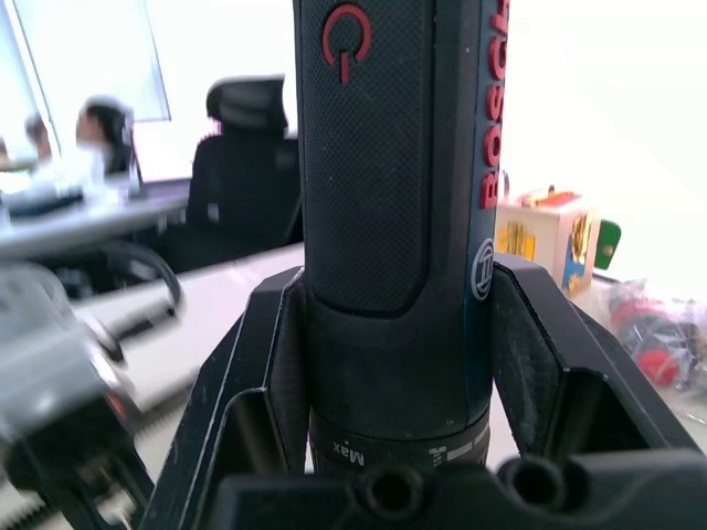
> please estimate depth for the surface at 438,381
Around 7.7 centimetres.
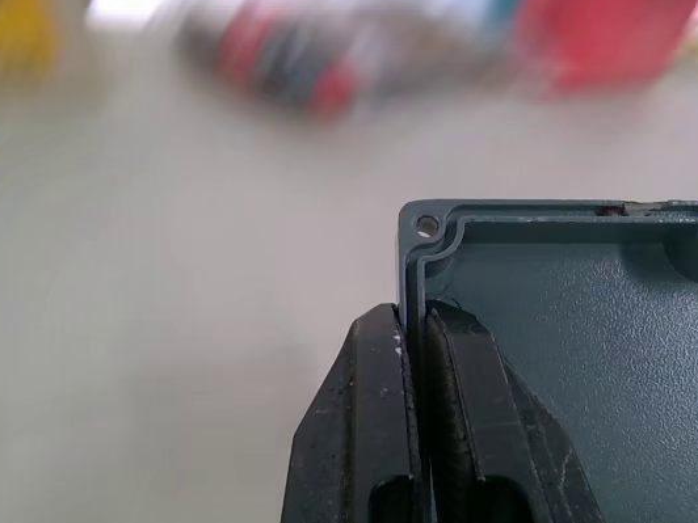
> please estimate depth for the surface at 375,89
Around 43.1 centimetres.
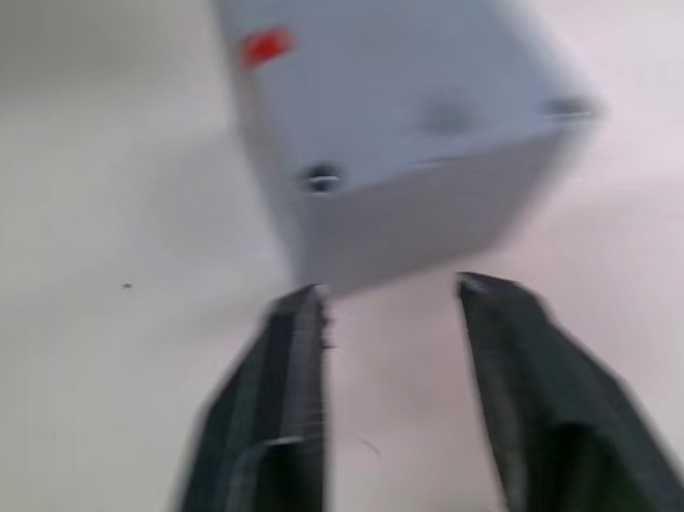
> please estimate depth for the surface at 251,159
Around 17.8 centimetres.
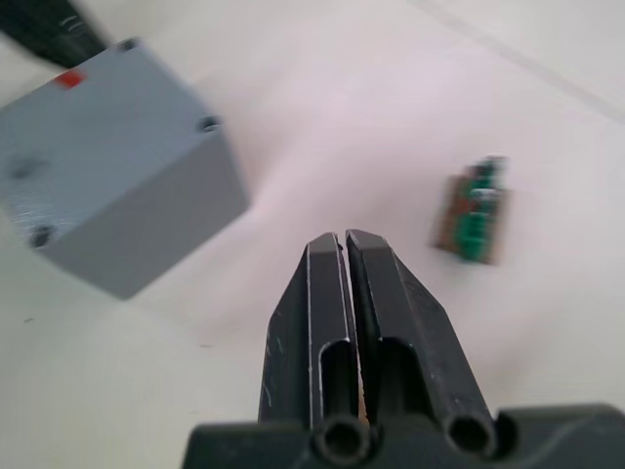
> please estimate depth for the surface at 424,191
Around 17.9 centimetres.
